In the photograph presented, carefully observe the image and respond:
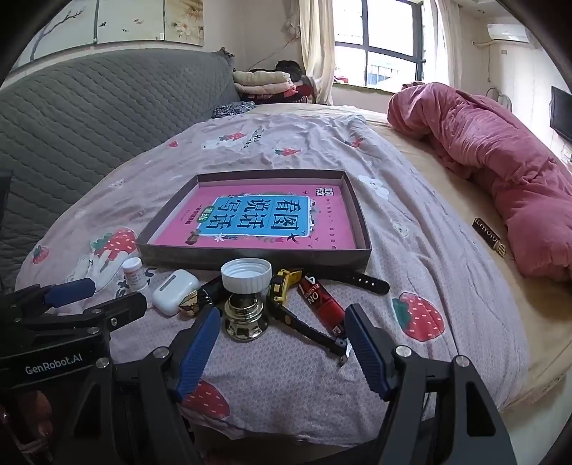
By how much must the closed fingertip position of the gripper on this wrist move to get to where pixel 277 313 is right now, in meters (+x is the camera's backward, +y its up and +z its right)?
(-0.075, -0.024, -0.007)

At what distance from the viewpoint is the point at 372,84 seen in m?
2.55

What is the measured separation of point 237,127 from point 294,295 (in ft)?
2.73

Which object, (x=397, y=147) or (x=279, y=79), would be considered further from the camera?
(x=279, y=79)

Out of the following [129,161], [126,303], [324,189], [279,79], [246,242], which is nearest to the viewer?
[126,303]

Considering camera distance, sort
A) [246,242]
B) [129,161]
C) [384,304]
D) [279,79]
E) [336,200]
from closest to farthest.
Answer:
[384,304], [246,242], [336,200], [129,161], [279,79]

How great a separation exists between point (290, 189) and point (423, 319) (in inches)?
12.13

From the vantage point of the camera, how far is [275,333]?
0.657 ft

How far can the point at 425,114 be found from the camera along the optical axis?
598 mm

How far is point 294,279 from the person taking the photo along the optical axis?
238 millimetres

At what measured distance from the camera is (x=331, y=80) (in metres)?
1.96

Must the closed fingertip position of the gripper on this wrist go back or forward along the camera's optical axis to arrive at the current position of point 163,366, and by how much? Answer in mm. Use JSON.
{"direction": "back", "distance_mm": 63}

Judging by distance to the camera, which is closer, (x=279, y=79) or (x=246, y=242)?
(x=246, y=242)

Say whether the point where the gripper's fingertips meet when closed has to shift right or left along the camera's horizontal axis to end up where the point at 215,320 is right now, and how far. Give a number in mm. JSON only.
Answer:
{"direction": "left", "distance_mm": 38}

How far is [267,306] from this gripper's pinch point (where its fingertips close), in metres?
0.08

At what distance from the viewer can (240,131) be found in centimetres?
76.3

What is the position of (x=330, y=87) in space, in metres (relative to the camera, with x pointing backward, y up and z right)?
(-2.004, 1.894, 0.544)

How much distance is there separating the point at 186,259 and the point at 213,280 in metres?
0.05

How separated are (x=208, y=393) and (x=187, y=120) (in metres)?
1.31

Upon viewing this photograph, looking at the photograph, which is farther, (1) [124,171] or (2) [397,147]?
(2) [397,147]

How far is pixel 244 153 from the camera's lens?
0.57m

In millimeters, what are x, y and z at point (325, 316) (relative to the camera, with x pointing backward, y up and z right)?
(-207, -65, 41)

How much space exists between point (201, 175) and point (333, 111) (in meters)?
1.26

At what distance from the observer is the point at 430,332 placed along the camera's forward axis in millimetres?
183

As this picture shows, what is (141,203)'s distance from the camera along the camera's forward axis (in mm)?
389

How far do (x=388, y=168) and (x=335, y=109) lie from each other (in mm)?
1229

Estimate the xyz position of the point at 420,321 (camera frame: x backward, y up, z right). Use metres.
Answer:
(-0.193, -0.076, 0.146)
